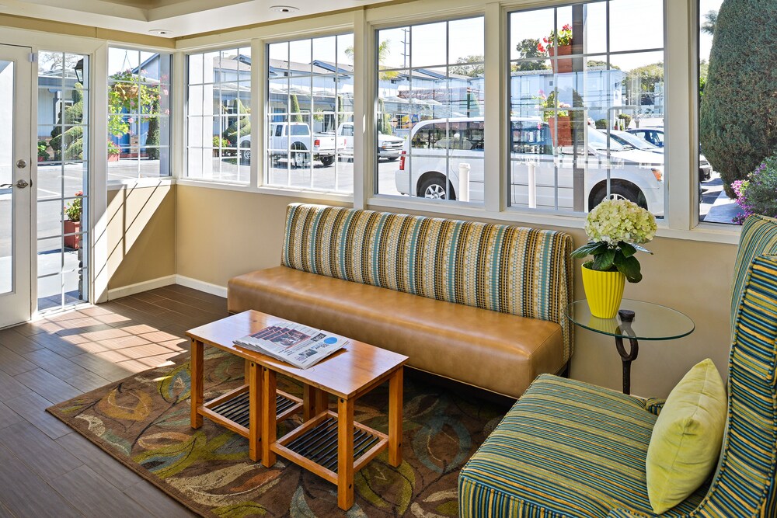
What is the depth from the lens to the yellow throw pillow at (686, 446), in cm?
133.6
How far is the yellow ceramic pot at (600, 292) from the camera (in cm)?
241.2
